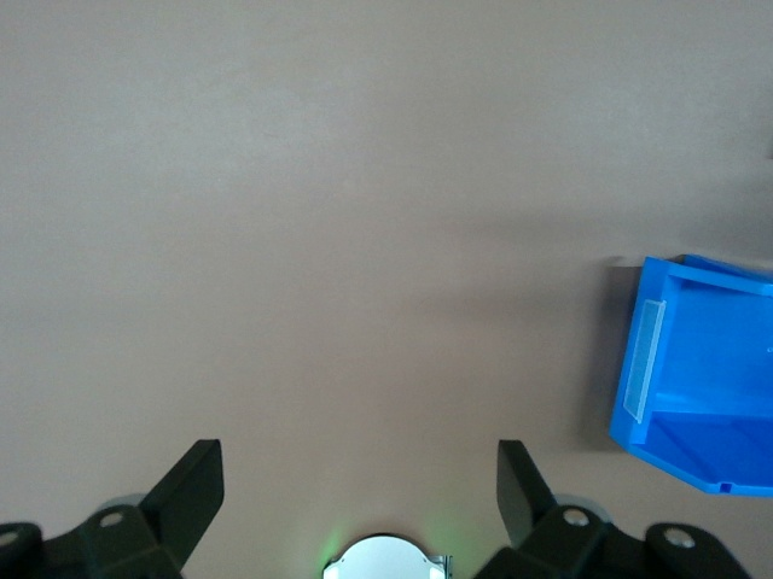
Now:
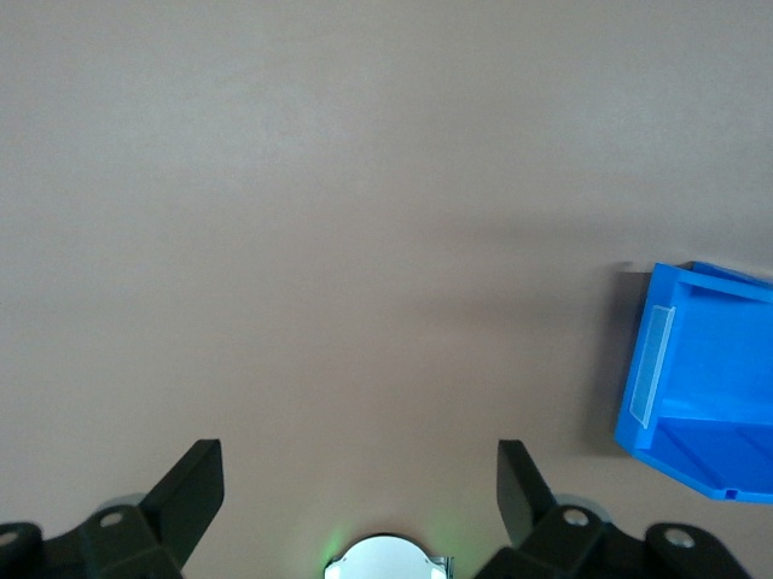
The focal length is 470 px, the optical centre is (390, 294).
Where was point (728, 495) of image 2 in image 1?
[723, 488]
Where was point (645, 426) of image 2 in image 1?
[639, 421]
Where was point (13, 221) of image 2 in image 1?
[3, 230]
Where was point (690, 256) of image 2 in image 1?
[680, 249]
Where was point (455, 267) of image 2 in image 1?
[446, 265]
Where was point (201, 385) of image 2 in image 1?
[194, 389]
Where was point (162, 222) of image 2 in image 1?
[151, 228]
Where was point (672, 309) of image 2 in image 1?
[662, 303]
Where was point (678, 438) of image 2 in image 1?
[673, 432]
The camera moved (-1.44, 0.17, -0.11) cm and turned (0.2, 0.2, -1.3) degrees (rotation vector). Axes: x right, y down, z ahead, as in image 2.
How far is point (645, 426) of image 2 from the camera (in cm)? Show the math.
Same point in image 1: (639, 421)
Lens distortion: small
Corrected for the turn = (639, 421) rotated by (-0.2, -0.2, 1.3) degrees = (634, 428)
Parallax in x = 634 - 645 = -11 px
Pixels from centre = 634 - 390 = 244 px
Depth = (focal length × move right - pixels from centre × move ahead) / parallax = (470 × (-1.44) - 244 × (-0.11)) / (-11) = (-676.8 - (-26.84)) / (-11) = -649.96 / (-11) = 59.1 cm
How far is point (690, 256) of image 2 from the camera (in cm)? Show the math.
Same point in image 1: (680, 249)
Lens distortion: small
Corrected for the turn = (680, 249) rotated by (-0.2, -0.2, 1.3) degrees = (679, 257)
Parallax in x = 679 - 690 = -11 px
Pixels from centre = 679 - 390 = 289 px
Depth = (focal length × move right - pixels from centre × move ahead) / parallax = (470 × (-1.44) - 289 × (-0.11)) / (-11) = (-676.8 - (-31.79)) / (-11) = -645.01 / (-11) = 58.6 cm
